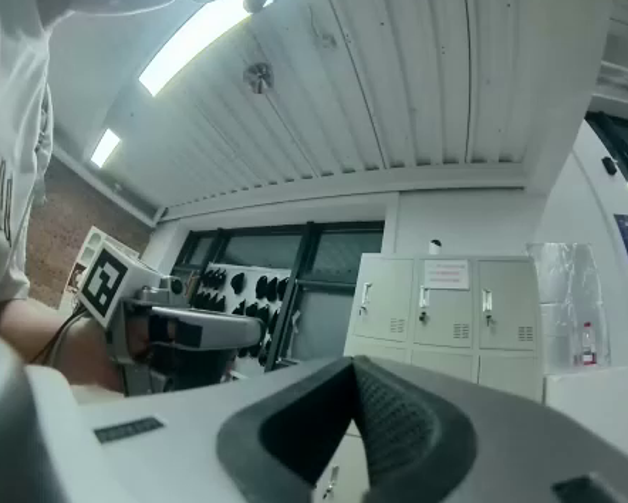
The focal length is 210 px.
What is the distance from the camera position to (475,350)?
0.695 m

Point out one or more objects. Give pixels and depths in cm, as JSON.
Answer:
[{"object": "lockers", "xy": [438, 304], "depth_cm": 86.0}]

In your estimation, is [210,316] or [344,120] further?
[344,120]

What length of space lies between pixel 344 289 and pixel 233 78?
2027 mm

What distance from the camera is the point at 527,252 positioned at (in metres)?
0.774

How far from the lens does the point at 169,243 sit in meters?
3.622

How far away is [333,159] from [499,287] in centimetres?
173.7

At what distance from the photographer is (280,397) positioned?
67 mm

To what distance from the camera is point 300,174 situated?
7.432ft

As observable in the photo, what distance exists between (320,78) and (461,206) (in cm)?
145.8

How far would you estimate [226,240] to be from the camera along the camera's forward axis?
340.3 centimetres

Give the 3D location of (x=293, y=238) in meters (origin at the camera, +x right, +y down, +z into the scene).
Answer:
(-0.259, -0.168, 2.694)

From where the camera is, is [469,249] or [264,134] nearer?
[469,249]

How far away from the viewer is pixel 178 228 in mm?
3758

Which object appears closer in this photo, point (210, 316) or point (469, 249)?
point (210, 316)

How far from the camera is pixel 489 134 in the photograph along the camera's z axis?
1.157m

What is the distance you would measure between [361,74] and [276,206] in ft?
5.438

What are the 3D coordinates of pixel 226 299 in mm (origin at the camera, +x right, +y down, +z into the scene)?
(-1127, 602, 2691)
